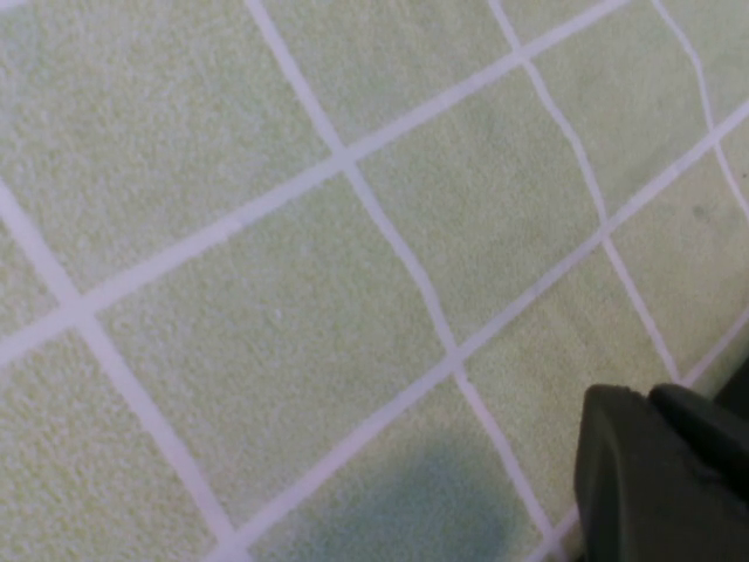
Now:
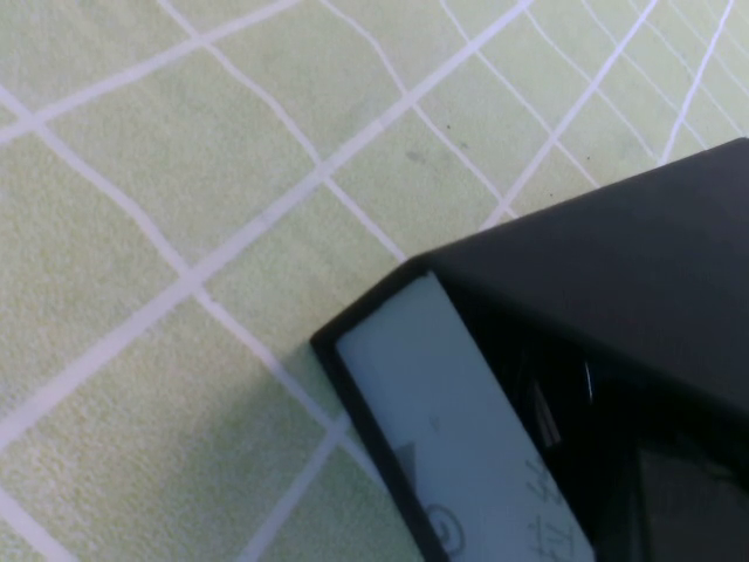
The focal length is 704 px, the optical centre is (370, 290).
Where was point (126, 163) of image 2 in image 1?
[422, 215]
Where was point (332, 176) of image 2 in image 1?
[612, 235]
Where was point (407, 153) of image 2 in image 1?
[694, 209]
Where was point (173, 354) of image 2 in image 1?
[424, 440]
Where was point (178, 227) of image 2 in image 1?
[455, 296]
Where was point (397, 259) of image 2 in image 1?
[654, 343]
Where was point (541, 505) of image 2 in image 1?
out of view
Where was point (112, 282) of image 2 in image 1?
[386, 358]
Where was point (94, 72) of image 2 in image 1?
[410, 94]
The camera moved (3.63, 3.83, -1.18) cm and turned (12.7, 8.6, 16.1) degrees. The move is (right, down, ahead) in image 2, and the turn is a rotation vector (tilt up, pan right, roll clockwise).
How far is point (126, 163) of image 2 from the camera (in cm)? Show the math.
Same point in image 1: (422, 215)
Lens distortion: small
Without the rotation = (422, 215) rotated by (-12.7, -8.6, -16.1) degrees = (316, 373)
Shift in y = 373 - 163 = 210 px
Pixels from centre = 373 - 290 = 83 px
Depth = (focal length · move down - pixels from centre · move ahead) / shift = (704 · 3.83 - 83 · (-1.18)) / 210 = (2696.32 - (-97.94)) / 210 = 2794.26 / 210 = 13.3 cm
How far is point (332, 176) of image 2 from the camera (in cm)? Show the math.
Same point in image 1: (612, 235)
Lens distortion: small
Without the rotation = (612, 235) rotated by (-12.7, -8.6, -16.1) degrees = (497, 341)
Shift in x = 497 - 332 = 165 px
Pixels from centre = 497 - 370 = 127 px
Depth = (focal length · move right - pixels from centre · move ahead) / shift = (704 · 3.63 - 127 · (-1.18)) / 165 = (2555.52 - (-149.86)) / 165 = 2705.38 / 165 = 16.4 cm
